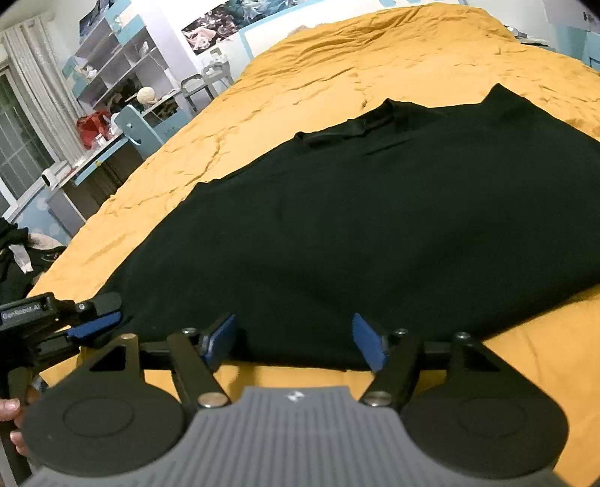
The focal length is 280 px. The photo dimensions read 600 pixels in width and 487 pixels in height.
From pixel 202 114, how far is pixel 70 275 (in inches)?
39.31

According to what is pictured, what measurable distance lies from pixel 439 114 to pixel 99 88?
3.07 m

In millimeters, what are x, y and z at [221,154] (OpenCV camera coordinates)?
(-178, -228, 607)

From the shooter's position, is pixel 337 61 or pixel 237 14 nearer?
pixel 337 61

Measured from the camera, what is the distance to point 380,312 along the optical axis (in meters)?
0.17

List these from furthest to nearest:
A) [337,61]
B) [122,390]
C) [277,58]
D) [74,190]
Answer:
1. [74,190]
2. [277,58]
3. [337,61]
4. [122,390]

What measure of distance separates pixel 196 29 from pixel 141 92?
2.256 feet

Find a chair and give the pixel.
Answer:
(131,127)

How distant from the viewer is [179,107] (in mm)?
1777

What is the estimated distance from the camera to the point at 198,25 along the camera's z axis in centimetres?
158.6

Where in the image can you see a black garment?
[356, 225]

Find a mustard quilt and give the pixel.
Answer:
[338, 56]

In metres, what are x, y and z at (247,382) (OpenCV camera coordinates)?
(-0.035, 0.090, 0.178)

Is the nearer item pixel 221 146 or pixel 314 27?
pixel 221 146

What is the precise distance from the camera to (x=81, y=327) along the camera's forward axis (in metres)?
0.20

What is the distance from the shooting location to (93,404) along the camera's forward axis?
1.90 inches

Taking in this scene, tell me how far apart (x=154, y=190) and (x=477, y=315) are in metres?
0.68

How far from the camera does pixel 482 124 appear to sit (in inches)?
9.91

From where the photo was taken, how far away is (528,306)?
0.12 metres

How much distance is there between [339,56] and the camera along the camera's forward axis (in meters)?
1.19
